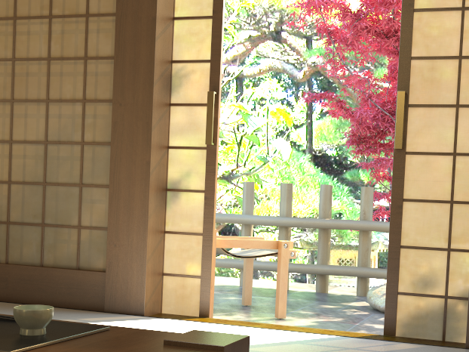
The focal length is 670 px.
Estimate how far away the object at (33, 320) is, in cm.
131.6
